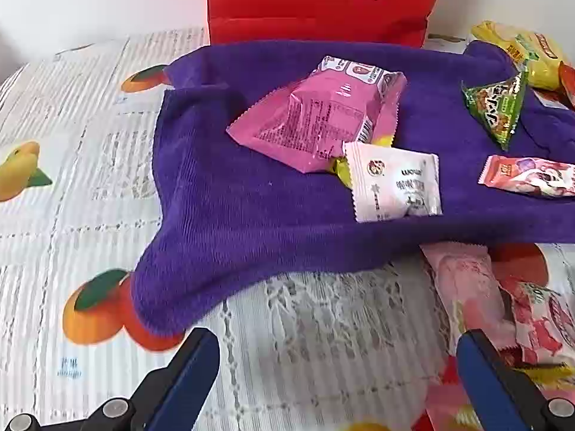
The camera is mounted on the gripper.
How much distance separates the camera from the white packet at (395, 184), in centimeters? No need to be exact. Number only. 21
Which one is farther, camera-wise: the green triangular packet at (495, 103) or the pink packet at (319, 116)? green triangular packet
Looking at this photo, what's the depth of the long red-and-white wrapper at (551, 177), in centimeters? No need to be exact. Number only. 25
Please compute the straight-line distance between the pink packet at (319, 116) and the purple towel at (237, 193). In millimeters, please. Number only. 74
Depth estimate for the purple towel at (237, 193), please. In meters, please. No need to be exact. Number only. 0.21
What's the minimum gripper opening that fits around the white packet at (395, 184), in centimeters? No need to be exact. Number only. 4
